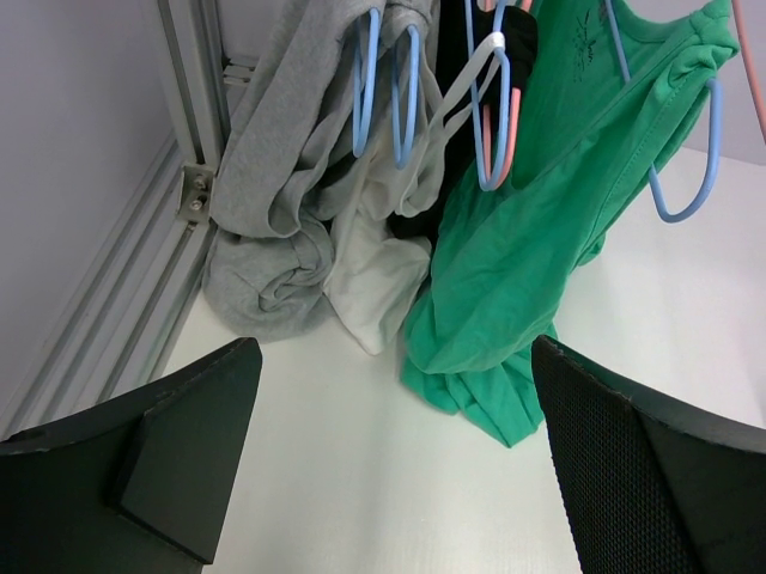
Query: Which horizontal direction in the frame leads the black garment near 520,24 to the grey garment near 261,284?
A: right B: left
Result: B
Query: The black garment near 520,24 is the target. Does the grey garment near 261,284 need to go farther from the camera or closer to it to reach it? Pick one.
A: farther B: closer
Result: B
